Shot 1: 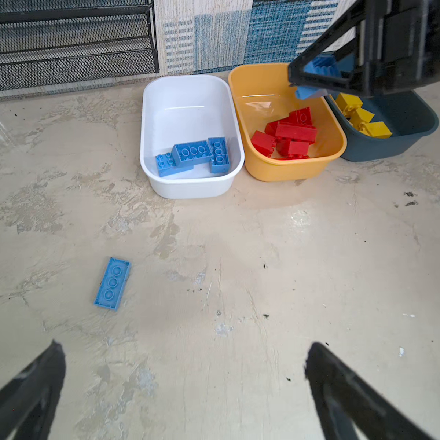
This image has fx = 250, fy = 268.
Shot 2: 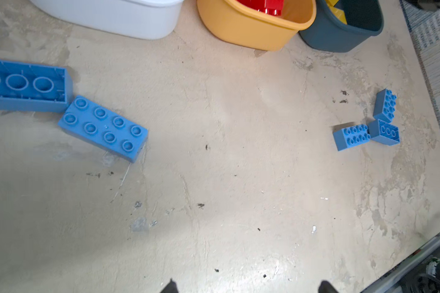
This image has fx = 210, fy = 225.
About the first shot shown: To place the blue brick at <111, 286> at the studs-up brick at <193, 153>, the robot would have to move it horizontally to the right in the image.
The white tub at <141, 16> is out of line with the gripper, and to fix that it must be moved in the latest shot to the right.
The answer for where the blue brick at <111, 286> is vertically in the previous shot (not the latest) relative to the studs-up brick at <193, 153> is down.
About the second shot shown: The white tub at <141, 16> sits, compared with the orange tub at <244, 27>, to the left in the photo.
